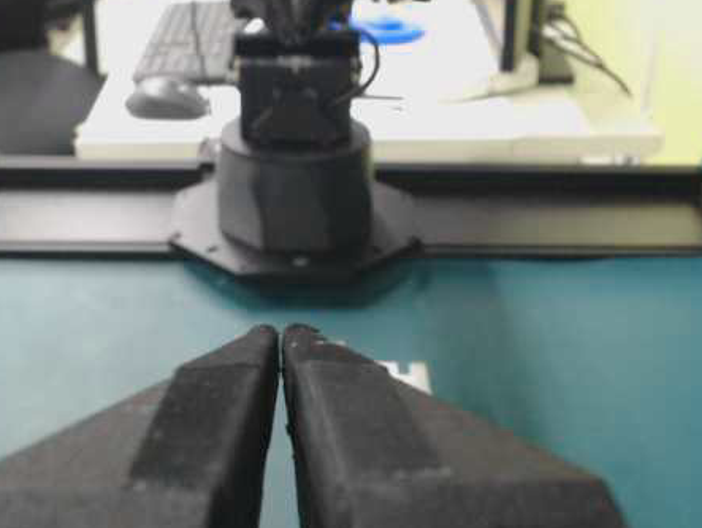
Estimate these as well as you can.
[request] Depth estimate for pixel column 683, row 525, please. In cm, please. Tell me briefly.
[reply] Measured from the camera, pixel column 683, row 525 is 55.3 centimetres away.
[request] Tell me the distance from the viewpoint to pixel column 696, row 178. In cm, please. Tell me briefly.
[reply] In this image, the depth of pixel column 696, row 178 is roughly 96.1 centimetres.
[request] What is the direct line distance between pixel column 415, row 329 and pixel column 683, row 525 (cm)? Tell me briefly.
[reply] The real-world distance between pixel column 415, row 329 and pixel column 683, row 525 is approximately 23.8 centimetres.
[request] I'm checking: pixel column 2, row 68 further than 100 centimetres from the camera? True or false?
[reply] True
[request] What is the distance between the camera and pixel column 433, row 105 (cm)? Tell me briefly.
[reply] Measured from the camera, pixel column 433, row 105 is 120.9 centimetres away.
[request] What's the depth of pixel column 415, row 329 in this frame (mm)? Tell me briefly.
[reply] Pixel column 415, row 329 lies at roughly 727 millimetres from the camera.
